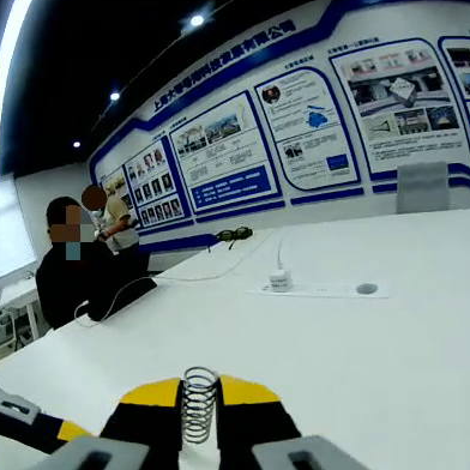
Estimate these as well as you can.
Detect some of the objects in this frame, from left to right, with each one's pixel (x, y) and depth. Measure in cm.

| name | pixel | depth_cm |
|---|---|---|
| sunglasses | [227, 235] | 112.1 |
| white power adapter | [281, 281] | 46.3 |

